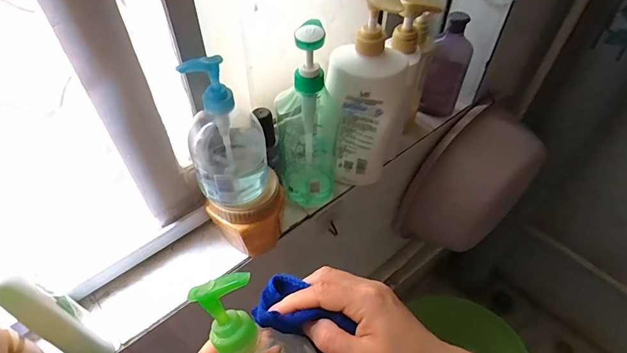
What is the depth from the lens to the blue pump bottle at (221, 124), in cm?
42.8
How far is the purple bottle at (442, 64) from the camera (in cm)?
67.3
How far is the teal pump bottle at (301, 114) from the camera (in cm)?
51.8
